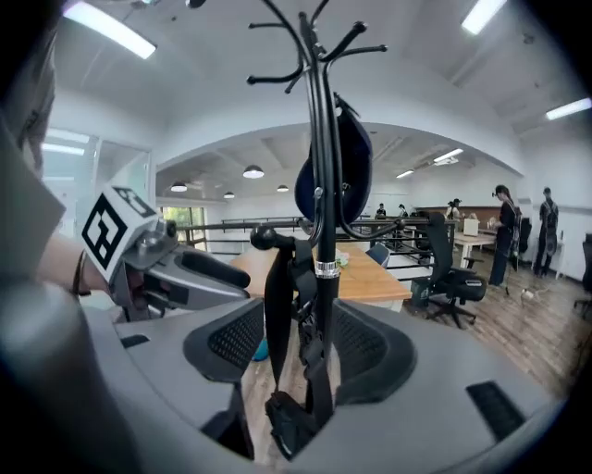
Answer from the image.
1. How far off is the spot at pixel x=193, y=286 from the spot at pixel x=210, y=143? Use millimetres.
About 2202 mm
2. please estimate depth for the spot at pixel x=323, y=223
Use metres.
About 0.199 m
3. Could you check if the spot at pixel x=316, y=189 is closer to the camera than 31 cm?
Yes
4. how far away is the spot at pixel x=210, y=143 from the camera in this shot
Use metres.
About 1.522 m
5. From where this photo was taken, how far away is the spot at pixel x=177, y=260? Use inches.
About 4.9 in
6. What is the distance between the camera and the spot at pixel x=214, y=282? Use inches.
About 4.6 in
